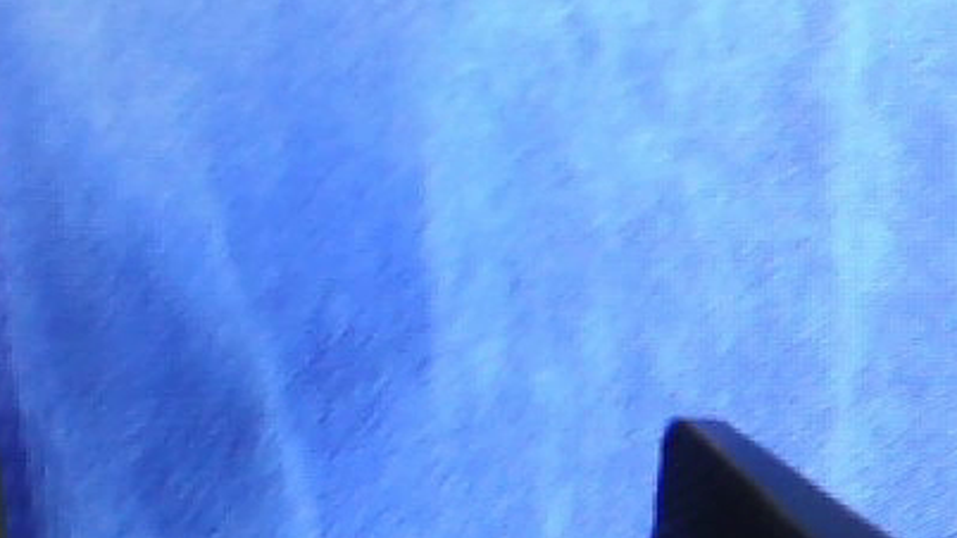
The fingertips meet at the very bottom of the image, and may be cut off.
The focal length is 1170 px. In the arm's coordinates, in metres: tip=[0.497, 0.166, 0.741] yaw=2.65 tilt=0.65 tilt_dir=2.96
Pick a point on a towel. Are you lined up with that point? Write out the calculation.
Towel: pixel (467, 84)
Spot straight below the gripper: (207, 452)
Gap right in the image ≈ 0.045 m
Gap up in the image ≈ 0.040 m
Image right, in the arm's axes = (cos(yaw), sin(yaw)) = (cos(2.65), sin(2.65)) = (-0.882, 0.472)
Image up, in the arm's axes = (-sin(yaw), cos(yaw)) = (-0.472, -0.882)
Move = gap right × image right + gap up × image up = 0.045 × (-0.882, 0.472) + 0.040 × (-0.472, -0.882) = (-0.059, -0.014) m
Goal = tip + move = (0.497, 0.166) + (-0.059, -0.014) = (0.438, 0.152) m
Distance to move = √((-0.059)² + (-0.014)²) = 0.061 m
Lined up (within 0.02 m)? 0.061 ≥ 0.02, so no
